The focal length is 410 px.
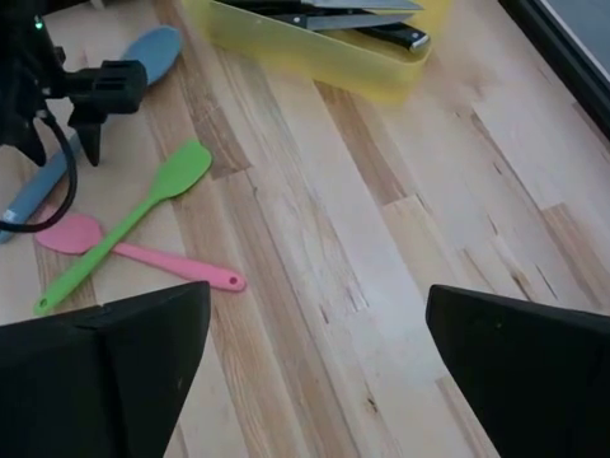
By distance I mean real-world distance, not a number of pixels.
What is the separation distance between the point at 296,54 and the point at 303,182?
5.17 inches

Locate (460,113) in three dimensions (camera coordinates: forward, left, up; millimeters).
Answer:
(413, -152, 113)

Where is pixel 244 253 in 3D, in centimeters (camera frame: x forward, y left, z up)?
(36.4, 5.4, -2.2)

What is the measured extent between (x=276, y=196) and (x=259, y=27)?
16.4cm

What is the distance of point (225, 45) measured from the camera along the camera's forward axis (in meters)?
0.441

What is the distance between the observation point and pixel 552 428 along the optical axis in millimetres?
76

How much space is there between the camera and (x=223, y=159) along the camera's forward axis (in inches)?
15.64

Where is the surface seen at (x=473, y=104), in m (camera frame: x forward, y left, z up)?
(0.416, -0.166, 0.122)

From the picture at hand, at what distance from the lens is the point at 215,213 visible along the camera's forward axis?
0.378m

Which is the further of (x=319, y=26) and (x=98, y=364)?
(x=319, y=26)

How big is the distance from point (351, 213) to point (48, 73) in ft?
0.903

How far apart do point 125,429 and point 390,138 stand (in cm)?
37.5

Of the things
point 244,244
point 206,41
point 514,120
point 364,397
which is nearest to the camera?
point 364,397

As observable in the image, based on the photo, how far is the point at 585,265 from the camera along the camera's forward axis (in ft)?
1.173

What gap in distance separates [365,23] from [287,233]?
0.238m

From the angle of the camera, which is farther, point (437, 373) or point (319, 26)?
point (319, 26)

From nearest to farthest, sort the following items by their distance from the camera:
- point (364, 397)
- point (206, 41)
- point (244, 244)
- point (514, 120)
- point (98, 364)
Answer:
point (98, 364)
point (364, 397)
point (244, 244)
point (514, 120)
point (206, 41)

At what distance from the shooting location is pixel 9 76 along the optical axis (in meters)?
0.269

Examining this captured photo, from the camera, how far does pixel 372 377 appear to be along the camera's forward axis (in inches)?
12.90

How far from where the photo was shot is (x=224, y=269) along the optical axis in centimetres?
35.7

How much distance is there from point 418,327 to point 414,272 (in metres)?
0.046

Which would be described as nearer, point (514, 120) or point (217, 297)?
point (217, 297)

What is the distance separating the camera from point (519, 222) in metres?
0.372
